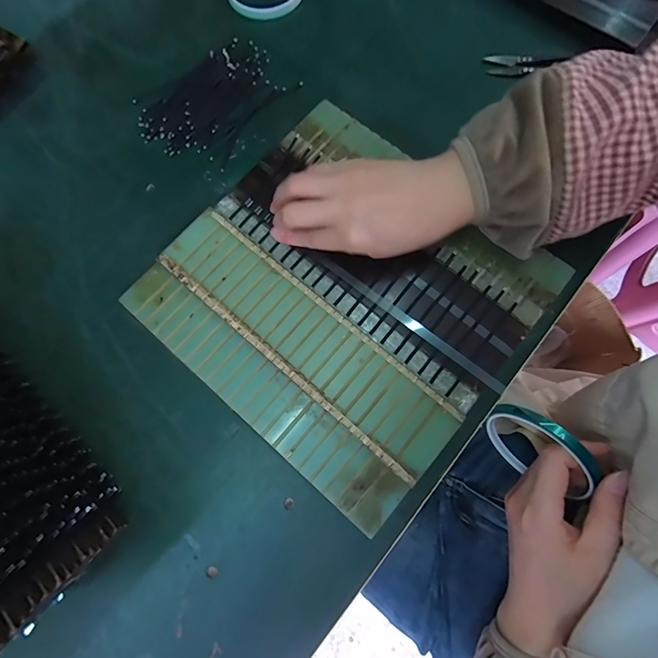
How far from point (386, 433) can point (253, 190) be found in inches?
9.20

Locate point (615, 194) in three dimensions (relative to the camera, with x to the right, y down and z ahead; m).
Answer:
(0.187, -0.088, 0.243)

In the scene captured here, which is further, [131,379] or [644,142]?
[131,379]

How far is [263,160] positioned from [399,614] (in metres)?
0.471

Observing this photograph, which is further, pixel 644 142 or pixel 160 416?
pixel 160 416

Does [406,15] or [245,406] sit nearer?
[245,406]

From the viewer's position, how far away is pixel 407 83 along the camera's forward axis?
371 millimetres

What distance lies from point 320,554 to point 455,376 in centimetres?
16.0

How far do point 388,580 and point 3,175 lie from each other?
0.545m

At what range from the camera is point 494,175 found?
0.790ft

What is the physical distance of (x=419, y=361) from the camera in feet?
0.943

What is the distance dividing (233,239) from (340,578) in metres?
0.268

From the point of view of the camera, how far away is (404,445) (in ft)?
0.882

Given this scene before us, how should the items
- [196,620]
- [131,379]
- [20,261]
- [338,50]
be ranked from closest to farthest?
[196,620], [131,379], [20,261], [338,50]

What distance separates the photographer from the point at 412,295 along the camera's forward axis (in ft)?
0.991

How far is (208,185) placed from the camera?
338 millimetres

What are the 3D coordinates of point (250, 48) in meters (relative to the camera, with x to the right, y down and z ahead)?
(-0.077, -0.277, 0.367)

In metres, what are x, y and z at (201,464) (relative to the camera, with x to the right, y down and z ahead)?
(-0.096, 0.102, 0.278)

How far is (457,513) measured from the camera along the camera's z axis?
1.247 ft

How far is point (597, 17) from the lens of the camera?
354 millimetres

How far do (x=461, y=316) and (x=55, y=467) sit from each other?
0.305 meters

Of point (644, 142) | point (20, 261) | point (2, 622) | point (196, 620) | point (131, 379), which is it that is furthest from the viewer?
point (20, 261)

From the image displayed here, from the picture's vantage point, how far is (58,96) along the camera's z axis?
1.192 feet
